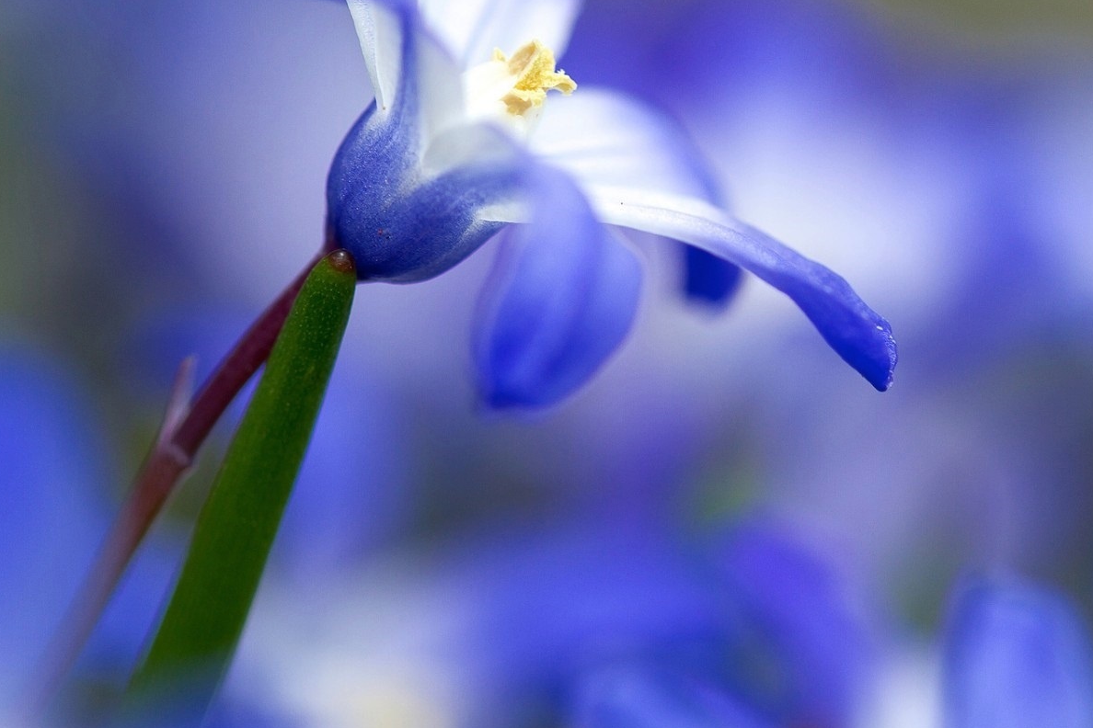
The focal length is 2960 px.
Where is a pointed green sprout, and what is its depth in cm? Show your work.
Pixel: (247, 498)
Edge pixels: (166, 703), (343, 251)
Size in pixels = sqrt((343 - 166)^2 + (703 - 251)^2) = 485 px
Actual size ≈ 1.7 cm
Depth = focal length * actual size / size in pixels = 2960 * 1.7 / 485 = 10.4 cm
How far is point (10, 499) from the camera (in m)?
0.142
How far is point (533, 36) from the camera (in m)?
0.134
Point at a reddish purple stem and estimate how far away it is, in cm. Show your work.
Pixel: (161, 484)
Edge pixels: (34, 696), (313, 258)
Size in pixels = sqrt((313 - 34)^2 + (696 - 258)^2) = 519 px
Actual size ≈ 1.9 cm
Depth = focal length * actual size / size in pixels = 2960 * 1.9 / 519 = 10.8 cm
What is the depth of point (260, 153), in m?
0.221
